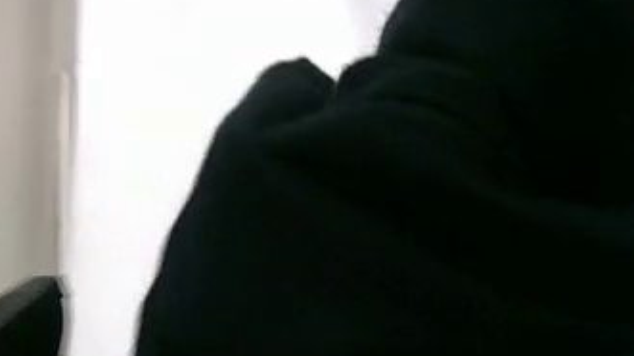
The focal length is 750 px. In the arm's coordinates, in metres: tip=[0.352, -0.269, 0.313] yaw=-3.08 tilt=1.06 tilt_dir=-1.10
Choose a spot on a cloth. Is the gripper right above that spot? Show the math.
Cloth: pixel (592, 171)
Spot straight below the gripper: (591, 256)
Error right in the picture ≈ 0.069 m
Error up in the picture ≈ 0.020 m
Picture right, in the arm's axes = (cos(yaw), sin(yaw)) = (cos(-3.08), sin(-3.08)) = (-0.998, -0.062)
Picture up, in the arm's axes = (-sin(yaw), cos(yaw)) = (0.062, -0.998)
Move = error right × picture right + error up × picture up = 0.069 × (-0.998, -0.062) + 0.020 × (0.062, -0.998) = (-0.068, -0.024) m
New position = tip + move = (0.352, -0.269) + (-0.068, -0.024) = (0.284, -0.293) m
Length of the move = √((-0.068)² + (-0.024)²) = 0.072 m
Lined up (within 0.02 m)? 0.072 ≥ 0.02, so no
